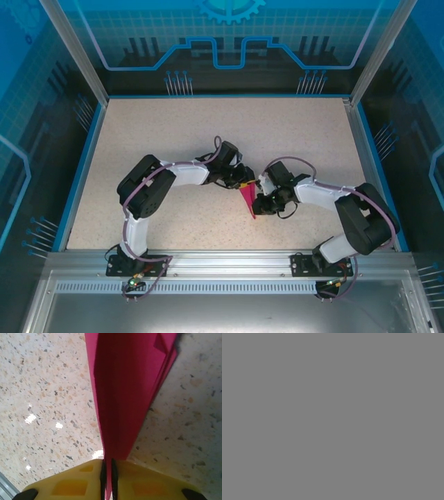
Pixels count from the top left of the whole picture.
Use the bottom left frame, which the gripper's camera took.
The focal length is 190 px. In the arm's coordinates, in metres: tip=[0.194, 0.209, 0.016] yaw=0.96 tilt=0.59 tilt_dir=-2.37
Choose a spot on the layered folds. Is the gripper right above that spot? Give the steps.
Layered folds: pixel (134, 350)
Where the gripper would land: (119, 457)
Gap right in the image: about 0.005 m
Gap up in the image: about 0.055 m
Image right, in the arm's axes = (cos(yaw), sin(yaw)) = (cos(0.96), sin(0.96)) = (0.574, 0.819)
Image up, in the arm's axes = (-sin(yaw), cos(yaw)) = (-0.819, 0.574)
Move = gap right * image right + gap up * image up = 0.005 * (0.574, 0.819) + 0.055 * (-0.819, 0.574) = (-0.042, 0.036) m
Goal = tip + move = (0.194, 0.209) + (-0.042, 0.036) = (0.152, 0.245) m
Length of the move = sqrt((-0.042)^2 + 0.036^2) = 0.055 m
Lined up (within 0.02 m)? 0.055 >= 0.02, so no
